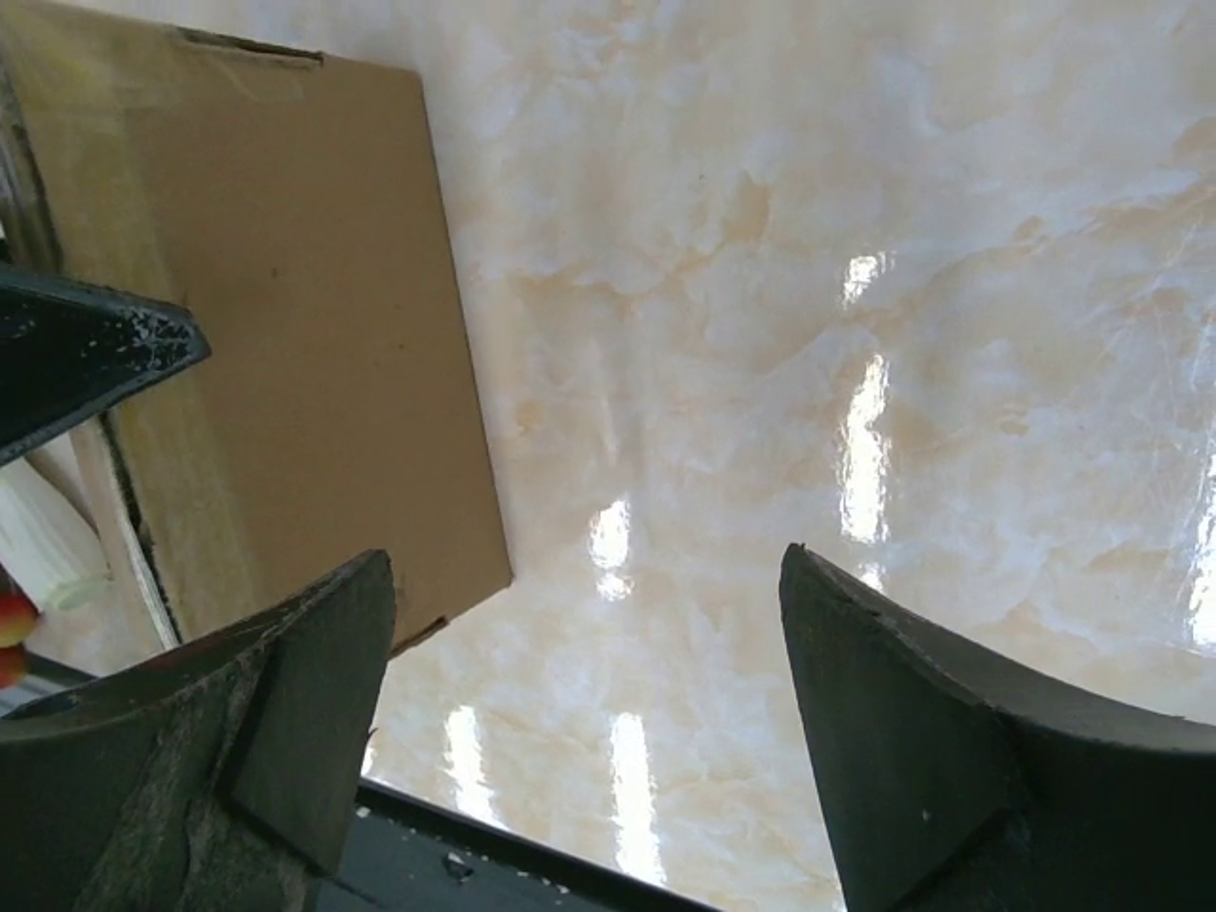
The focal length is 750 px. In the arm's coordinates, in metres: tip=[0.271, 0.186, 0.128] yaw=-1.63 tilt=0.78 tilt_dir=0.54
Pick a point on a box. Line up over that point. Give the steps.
Box: pixel (230, 179)
Going straight down, the gripper lands at: (763, 449)
Gap right in the image ≈ -0.128 m
Gap up in the image ≈ 0.081 m
Image right, in the arm's axes = (cos(yaw), sin(yaw)) = (cos(-1.63), sin(-1.63)) = (-0.059, -0.998)
Image up, in the arm's axes = (-sin(yaw), cos(yaw)) = (0.998, -0.059)
Move = gap right * image right + gap up * image up = -0.128 * (-0.059, -0.998) + 0.081 * (0.998, -0.059) = (0.088, 0.123) m
Target = tip + move = (0.271, 0.186) + (0.088, 0.123) = (0.359, 0.309) m
Distance to move = sqrt(0.088^2 + 0.123^2) = 0.151 m
Lined up before the move (within 0.02 m)? 0.151 >= 0.02, so no
